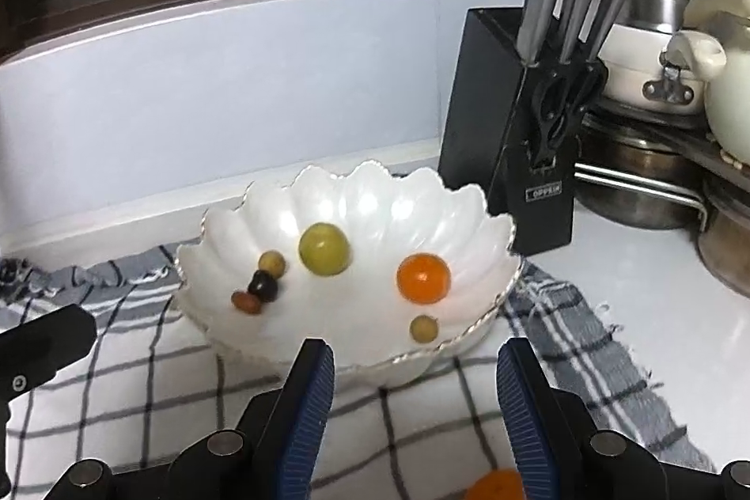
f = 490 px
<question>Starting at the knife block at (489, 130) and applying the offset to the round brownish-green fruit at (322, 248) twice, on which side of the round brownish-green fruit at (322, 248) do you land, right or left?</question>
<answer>left</answer>
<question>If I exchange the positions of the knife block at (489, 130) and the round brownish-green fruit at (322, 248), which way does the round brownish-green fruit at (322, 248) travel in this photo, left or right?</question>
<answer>right</answer>
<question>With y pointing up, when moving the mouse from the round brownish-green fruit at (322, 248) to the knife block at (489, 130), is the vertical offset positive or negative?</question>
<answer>positive</answer>
